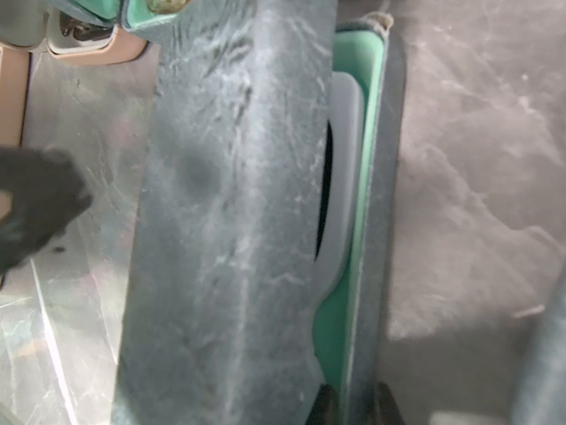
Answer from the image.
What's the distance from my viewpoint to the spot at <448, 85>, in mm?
88 mm.

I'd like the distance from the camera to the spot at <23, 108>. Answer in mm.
256 mm.

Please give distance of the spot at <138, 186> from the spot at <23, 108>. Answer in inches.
5.6 in.

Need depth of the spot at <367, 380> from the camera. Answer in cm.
8.9 cm.

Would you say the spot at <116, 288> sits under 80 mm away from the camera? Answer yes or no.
No.

